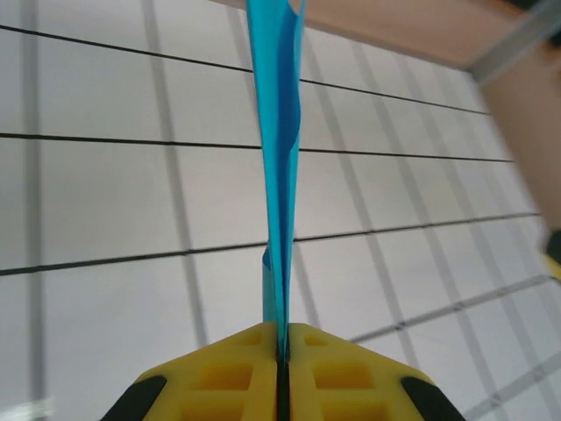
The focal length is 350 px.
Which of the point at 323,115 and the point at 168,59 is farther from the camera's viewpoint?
the point at 323,115

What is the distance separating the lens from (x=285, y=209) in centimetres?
7.7

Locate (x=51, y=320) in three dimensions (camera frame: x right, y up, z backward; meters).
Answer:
(-0.143, -0.068, -0.216)

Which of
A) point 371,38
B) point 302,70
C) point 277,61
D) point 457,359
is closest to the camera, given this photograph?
point 277,61

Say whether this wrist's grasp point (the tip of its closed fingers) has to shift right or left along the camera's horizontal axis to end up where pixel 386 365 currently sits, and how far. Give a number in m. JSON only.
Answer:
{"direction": "right", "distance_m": 0.020}

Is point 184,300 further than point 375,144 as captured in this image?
No

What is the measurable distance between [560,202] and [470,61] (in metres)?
0.32

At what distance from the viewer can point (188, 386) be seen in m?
0.06

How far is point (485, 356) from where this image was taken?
389 mm

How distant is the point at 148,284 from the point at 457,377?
0.32m

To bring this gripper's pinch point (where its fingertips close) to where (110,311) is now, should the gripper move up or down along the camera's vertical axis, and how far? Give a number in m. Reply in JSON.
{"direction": "down", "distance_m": 0.033}

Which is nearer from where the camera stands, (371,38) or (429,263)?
(429,263)

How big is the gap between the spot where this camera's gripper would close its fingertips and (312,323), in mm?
220

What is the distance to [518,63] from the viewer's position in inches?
26.23

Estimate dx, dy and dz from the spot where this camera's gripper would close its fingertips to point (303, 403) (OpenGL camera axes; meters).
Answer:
(0.003, 0.003, 0.037)

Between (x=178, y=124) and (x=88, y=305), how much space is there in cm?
17.0

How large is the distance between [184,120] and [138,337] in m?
0.19

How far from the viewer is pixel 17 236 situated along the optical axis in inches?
8.85

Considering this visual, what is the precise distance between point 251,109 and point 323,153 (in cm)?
9.4

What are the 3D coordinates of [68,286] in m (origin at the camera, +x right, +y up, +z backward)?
(-0.139, -0.049, -0.227)

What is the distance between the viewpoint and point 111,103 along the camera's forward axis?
0.29m

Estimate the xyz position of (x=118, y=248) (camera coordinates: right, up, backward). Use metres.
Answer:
(-0.117, -0.026, -0.251)

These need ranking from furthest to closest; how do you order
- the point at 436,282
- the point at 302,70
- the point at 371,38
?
the point at 371,38
the point at 302,70
the point at 436,282

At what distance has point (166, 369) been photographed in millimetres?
67

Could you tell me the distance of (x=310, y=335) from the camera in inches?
3.20

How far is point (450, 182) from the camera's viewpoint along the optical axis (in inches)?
19.54

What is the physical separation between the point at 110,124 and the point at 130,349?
178 mm
